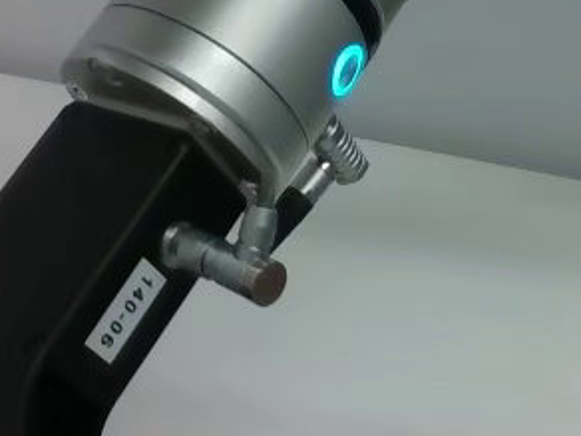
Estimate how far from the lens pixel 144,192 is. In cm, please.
Roughly 25.3 cm.
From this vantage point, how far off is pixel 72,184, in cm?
26.1 cm from the camera.
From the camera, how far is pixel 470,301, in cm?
60.6 cm from the camera.
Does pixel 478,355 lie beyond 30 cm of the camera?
Yes.
